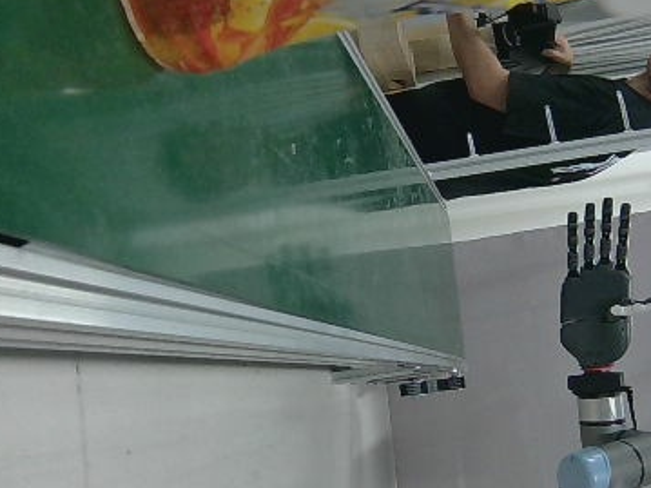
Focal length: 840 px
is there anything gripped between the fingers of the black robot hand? no, nothing
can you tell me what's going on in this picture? a shiny green surface with a metal edge fills much of the view, with a colourful red and yellow item at the top, a black robot hand on the right and someone in a black top with white stripes in the background.
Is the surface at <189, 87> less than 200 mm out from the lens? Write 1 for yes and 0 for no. 0
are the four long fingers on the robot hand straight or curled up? they're straight.
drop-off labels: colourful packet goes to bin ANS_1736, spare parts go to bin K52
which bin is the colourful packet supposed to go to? it should go to bin ANS_1736.
